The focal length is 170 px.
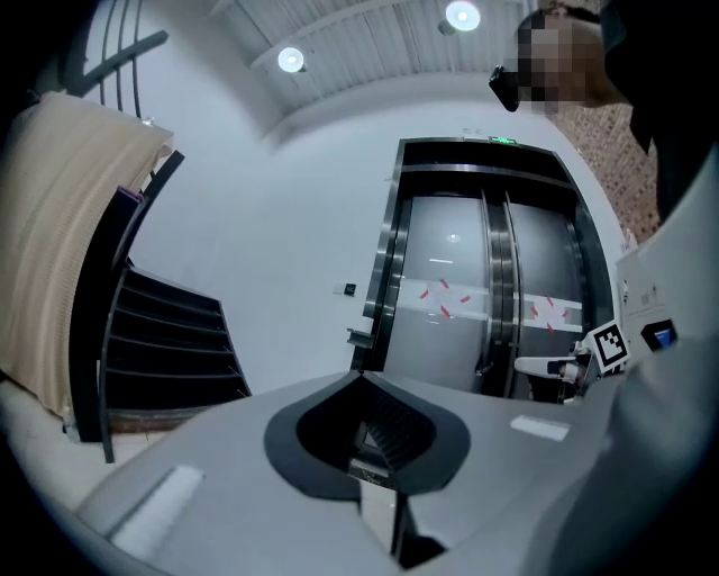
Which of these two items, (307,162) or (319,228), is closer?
(319,228)

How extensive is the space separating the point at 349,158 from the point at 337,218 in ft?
3.530

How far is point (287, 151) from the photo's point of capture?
2733 mm

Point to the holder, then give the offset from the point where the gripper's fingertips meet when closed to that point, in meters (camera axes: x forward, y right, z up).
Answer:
[361,336], offset (0.972, 0.010, -0.278)

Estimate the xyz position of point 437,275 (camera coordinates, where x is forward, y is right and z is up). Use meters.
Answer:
(1.278, 0.631, 0.091)

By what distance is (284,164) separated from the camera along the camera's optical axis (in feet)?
8.139

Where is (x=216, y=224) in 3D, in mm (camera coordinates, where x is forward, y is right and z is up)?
(2427, -2561, 1119)

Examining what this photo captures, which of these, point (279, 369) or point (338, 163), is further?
point (338, 163)

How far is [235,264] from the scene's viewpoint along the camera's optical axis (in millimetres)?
1929

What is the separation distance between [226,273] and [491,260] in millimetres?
2946

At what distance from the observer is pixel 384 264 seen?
48.58 inches

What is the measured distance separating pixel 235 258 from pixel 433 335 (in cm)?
246.4

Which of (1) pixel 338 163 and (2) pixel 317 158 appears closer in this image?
(1) pixel 338 163

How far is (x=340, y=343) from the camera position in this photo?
1177 mm

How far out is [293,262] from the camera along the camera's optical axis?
61.73 inches

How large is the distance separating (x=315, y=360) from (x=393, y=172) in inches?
72.92

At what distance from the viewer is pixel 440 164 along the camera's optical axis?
4.426ft

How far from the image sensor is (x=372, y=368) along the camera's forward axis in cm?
117.7
